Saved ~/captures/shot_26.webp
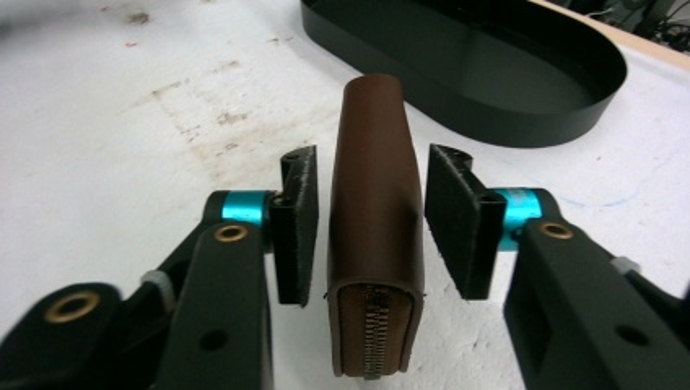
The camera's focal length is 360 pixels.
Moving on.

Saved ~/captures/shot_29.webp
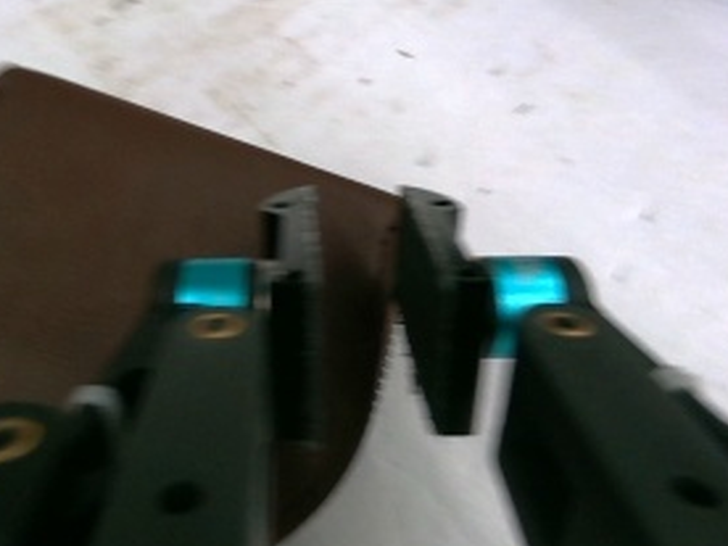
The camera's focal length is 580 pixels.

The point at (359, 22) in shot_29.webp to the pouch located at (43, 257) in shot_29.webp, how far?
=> 112 millimetres
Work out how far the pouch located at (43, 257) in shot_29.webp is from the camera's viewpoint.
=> 126 millimetres
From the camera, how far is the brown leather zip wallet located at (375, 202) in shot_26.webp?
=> 102 millimetres
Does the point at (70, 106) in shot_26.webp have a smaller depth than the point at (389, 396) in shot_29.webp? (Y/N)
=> N
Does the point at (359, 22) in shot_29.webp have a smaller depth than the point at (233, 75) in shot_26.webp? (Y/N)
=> Y
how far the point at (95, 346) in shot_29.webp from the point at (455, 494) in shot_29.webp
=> 79 millimetres
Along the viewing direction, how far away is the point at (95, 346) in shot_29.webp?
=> 115 millimetres
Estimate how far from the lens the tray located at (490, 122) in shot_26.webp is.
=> 228 millimetres
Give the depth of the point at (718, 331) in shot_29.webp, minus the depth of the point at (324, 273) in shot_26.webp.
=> -47 millimetres
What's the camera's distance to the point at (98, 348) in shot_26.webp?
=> 50 millimetres
